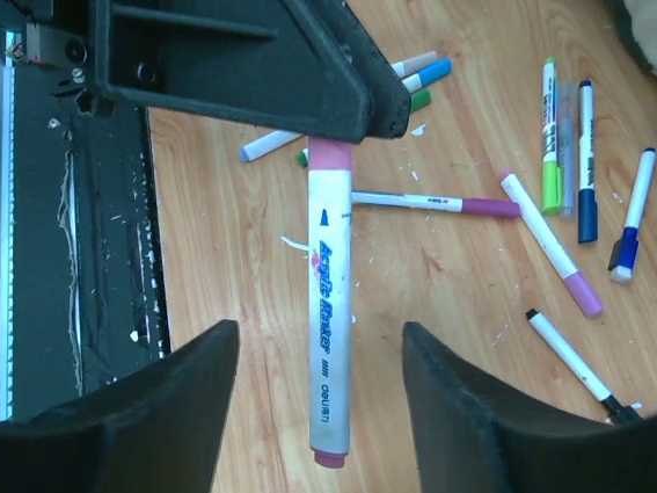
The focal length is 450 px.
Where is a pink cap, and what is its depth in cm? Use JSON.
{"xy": [577, 284], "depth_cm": 30.9}
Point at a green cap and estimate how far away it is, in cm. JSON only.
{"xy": [420, 99], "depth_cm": 37.2}
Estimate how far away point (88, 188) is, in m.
0.38
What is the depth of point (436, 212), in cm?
34.7
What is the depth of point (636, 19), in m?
0.34
